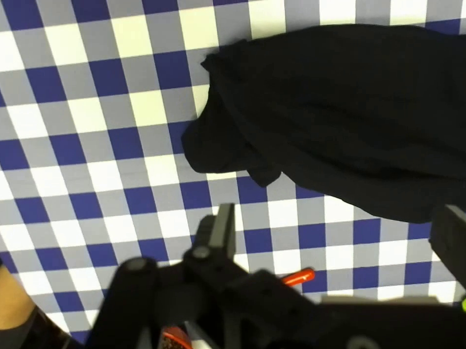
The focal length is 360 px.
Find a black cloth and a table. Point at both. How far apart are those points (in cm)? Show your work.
Black cloth: pixel (367, 113), depth ≈ 42.0 cm
Table: pixel (68, 147), depth ≈ 48.3 cm
Offset in the image plane ≈ 38.6 cm
Depth offset = 48.3 - 42.0 = 6.3 cm
Straight-line distance = sqrt(offset in the image plane^2 + depth offset^2) = sqrt(38.6^2 + 6.3^2) = 39.1 cm
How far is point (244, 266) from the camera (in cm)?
55.8
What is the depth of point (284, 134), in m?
0.41
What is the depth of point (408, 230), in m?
0.53
